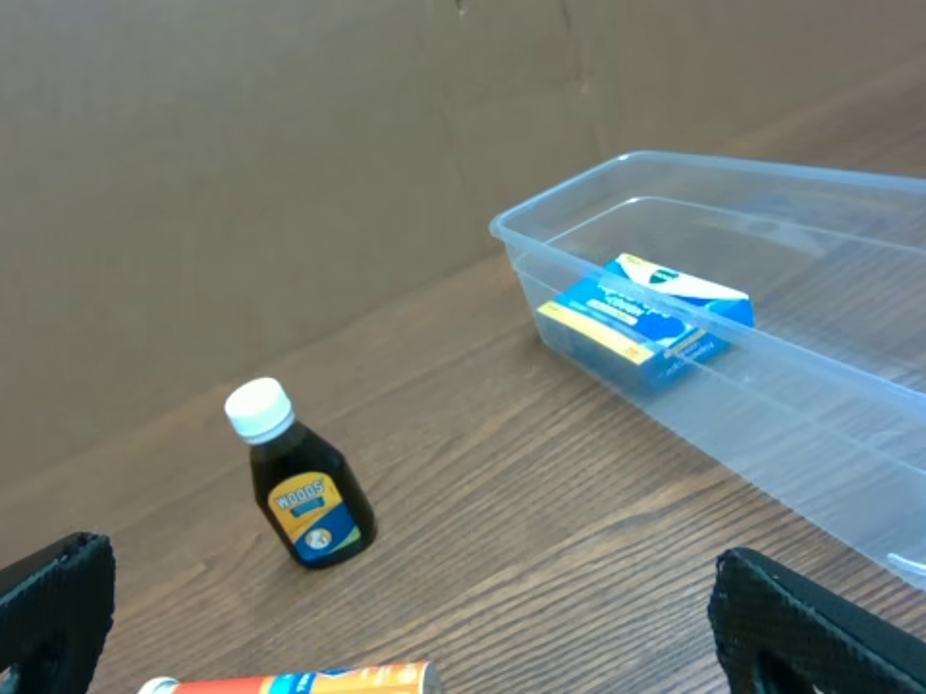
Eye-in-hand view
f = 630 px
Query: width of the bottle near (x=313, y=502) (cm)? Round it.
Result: roughly 5 centimeters
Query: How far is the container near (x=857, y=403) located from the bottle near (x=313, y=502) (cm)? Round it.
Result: Best guess: 24 centimeters.
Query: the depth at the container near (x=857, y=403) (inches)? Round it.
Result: Around 8 inches.
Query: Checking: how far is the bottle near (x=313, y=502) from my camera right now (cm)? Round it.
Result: Approximately 33 centimeters.
